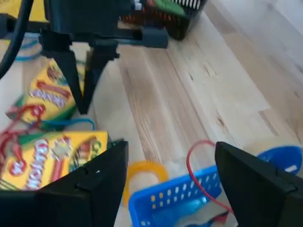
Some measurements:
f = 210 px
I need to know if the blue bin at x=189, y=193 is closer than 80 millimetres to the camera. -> no
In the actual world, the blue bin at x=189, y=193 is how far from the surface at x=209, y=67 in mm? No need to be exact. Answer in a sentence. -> As the crow flies, the blue bin at x=189, y=193 to the surface at x=209, y=67 is 189 millimetres.
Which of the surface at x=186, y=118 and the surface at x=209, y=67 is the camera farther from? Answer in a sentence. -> Checking the surface at x=186, y=118 against the surface at x=209, y=67, the farther from the camera turns out to be the surface at x=209, y=67.
